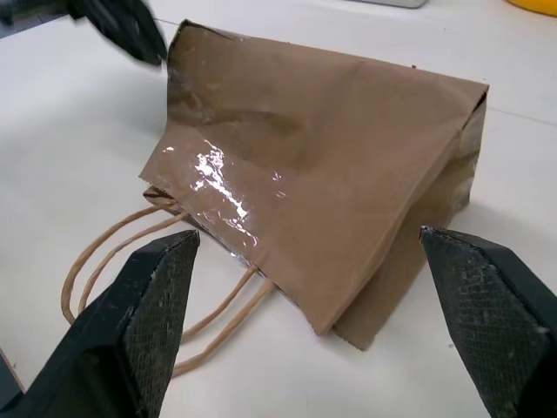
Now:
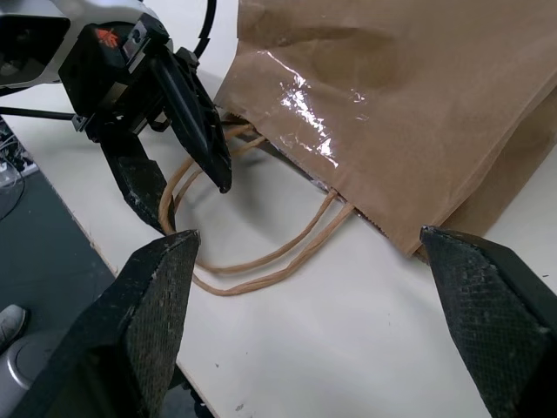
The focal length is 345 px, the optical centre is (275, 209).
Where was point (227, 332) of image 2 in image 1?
out of view
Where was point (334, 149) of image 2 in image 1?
[254, 224]
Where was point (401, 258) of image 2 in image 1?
[317, 336]
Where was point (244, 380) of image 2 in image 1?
out of view
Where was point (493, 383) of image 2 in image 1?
on the gripper
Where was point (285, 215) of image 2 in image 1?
[205, 293]
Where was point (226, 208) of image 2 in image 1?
hidden
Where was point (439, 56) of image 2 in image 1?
[342, 143]
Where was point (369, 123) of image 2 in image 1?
[286, 200]
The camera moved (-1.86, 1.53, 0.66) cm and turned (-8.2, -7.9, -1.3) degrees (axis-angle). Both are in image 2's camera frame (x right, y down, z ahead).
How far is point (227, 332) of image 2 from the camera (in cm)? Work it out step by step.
In image 1: out of view, so can't triangulate
Estimated depth ≈ 17.2 cm
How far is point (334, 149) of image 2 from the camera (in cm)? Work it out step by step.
In image 1: (254, 224)
Lens distortion: small
With the camera's turn undone = (254, 224) rotated by (8.2, 7.9, 1.3) degrees = (302, 174)
Disparity in x = 302 − 334 = -32 px
Pixels from centre = 302 − 275 = 27 px
Depth = (focal length × move right − pixels from centre × move ahead) ÷ disparity = (345 × (-1.86) − 27 × 0.66) ÷ (-32) = (-641.7 − 17.82) ÷ (-32) = -659.52 ÷ (-32) = 20.6 cm
